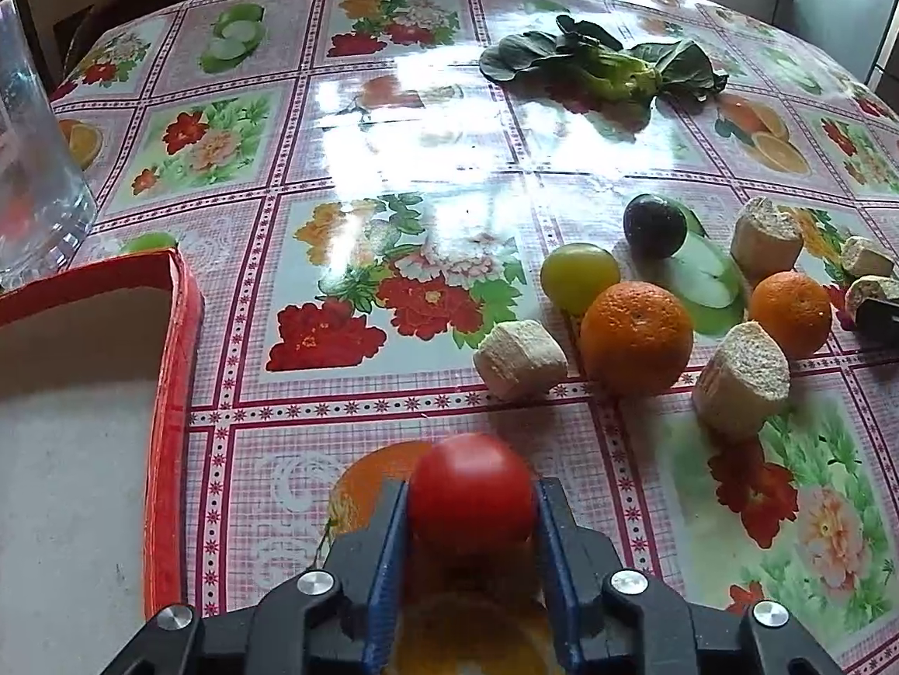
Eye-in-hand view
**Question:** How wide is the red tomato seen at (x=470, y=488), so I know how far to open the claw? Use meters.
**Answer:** 0.030 m

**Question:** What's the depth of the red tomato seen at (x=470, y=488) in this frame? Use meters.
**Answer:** 0.105 m

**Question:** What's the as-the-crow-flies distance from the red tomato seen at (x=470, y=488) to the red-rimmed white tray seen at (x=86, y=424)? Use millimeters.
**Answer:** 142 mm

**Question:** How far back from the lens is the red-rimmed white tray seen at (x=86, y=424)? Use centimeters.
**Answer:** 13.2 cm

